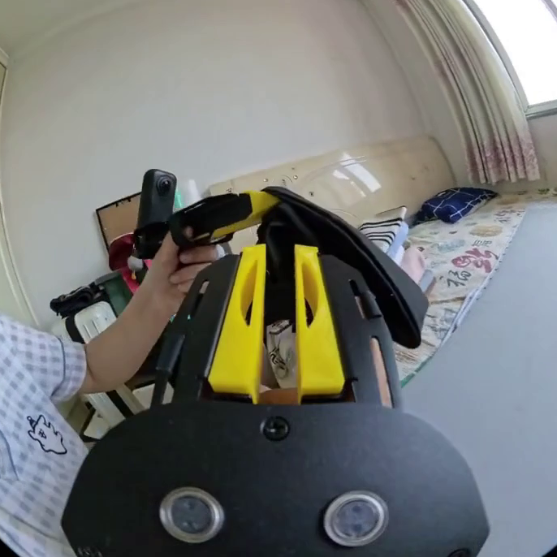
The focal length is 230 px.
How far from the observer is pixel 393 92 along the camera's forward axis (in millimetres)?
1523

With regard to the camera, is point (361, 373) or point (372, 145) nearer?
point (361, 373)

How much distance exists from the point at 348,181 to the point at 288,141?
0.512 metres

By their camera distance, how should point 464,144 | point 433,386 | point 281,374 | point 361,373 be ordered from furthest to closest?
point 464,144 → point 281,374 → point 433,386 → point 361,373

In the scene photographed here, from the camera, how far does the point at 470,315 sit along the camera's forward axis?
0.533m

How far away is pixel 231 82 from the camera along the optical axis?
1199 mm

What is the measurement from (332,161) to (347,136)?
0.925 ft

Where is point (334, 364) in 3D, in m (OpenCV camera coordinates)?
(0.017, 0.027, 0.067)

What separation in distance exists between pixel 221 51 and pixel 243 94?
43.3 centimetres

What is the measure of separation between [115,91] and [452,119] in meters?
2.757

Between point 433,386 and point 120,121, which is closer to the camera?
point 433,386

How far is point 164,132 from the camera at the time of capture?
118.0 cm

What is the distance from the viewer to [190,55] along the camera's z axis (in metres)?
1.063

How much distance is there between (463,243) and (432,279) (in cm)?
43.3

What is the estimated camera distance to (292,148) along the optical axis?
141.5 cm

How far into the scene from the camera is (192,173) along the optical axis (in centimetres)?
129.0

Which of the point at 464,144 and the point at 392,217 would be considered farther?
the point at 464,144

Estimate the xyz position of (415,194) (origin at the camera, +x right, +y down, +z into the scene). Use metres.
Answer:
(1.144, -0.672, 1.622)

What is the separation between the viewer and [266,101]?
4.240ft

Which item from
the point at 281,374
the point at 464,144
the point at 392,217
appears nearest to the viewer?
the point at 392,217

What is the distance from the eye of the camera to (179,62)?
1059 mm

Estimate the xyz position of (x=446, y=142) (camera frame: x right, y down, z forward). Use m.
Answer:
(1.623, -1.253, 1.590)

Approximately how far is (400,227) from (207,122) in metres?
1.357
